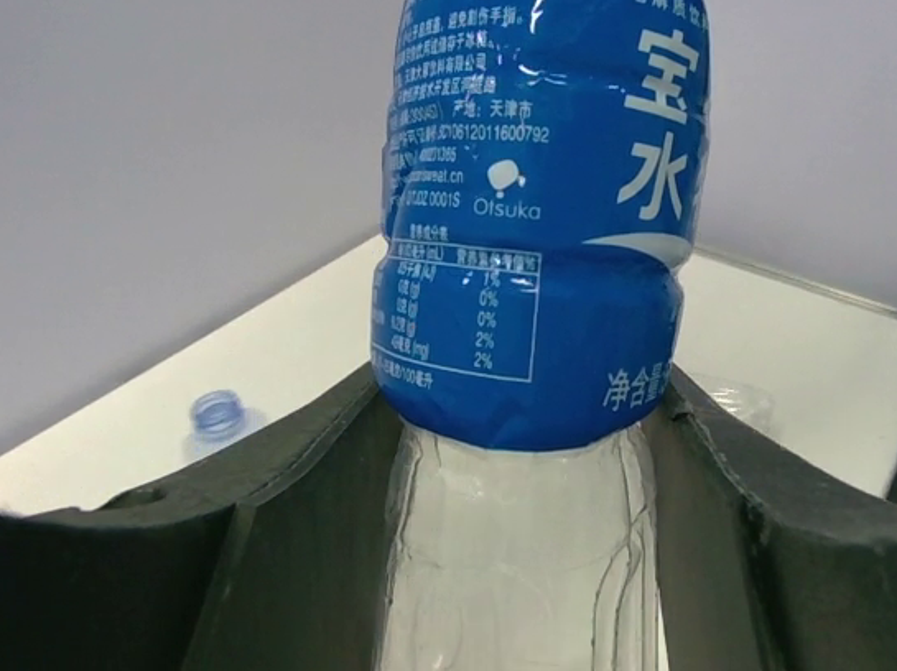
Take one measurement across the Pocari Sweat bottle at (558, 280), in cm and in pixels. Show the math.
True size ≈ 4.5 cm
Edge pixels: (378, 266), (680, 290)
Size in pixels = √((680 − 378)² + (290 − 266)²) = 303 px
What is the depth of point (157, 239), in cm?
74.3
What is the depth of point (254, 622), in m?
0.064
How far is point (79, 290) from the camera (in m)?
0.693
